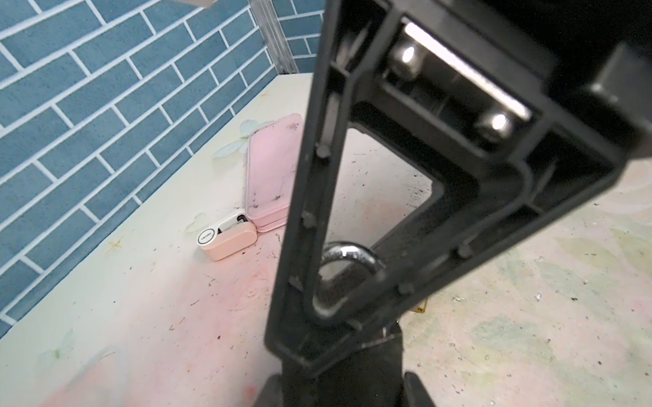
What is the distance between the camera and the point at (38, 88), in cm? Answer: Around 46.4 cm
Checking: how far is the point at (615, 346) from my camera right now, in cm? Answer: Around 21.8 cm
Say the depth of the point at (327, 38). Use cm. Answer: Around 6.2 cm
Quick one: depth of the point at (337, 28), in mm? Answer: Around 61 mm
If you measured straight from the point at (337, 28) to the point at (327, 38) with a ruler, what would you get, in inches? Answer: Around 0.1 in
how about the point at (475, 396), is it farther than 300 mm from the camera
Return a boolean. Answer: False
